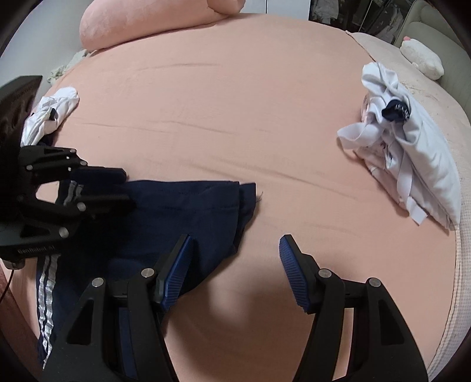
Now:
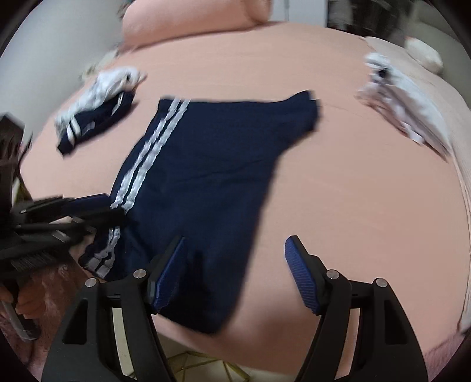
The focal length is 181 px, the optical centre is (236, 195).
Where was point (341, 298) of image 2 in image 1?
on the gripper
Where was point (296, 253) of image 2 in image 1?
on the gripper
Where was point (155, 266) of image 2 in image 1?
on the gripper
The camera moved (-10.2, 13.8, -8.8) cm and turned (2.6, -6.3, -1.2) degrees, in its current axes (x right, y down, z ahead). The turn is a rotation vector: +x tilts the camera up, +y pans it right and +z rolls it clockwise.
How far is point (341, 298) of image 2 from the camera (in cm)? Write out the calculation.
Match in image 1: it moves with the camera, so can't triangulate
Depth by eye ≈ 5.6 cm
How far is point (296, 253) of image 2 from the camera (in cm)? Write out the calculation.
Match in image 1: it moves with the camera, so can't triangulate
Depth by eye ≈ 9.4 cm
